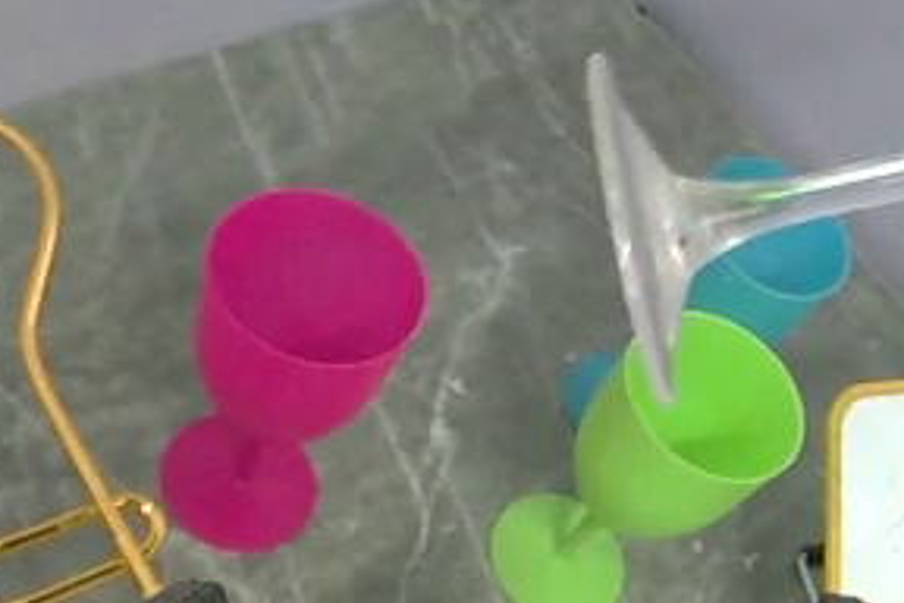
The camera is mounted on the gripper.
[request] If the lime green goblet at 660,469 were slid straight up to the top edge of the photo, would it still be in the right half?
[reply] Yes.
[request] Listing the pink goblet at 312,309 and the lime green goblet at 660,469 by position from left to right, someone accidentally reversed the order. Which ended up first, the lime green goblet at 660,469 or the pink goblet at 312,309?
[reply] The lime green goblet.
[request] Ignoring the half of the frame that the pink goblet at 312,309 is in, which half remains to look at, right or left?
[reply] Right.
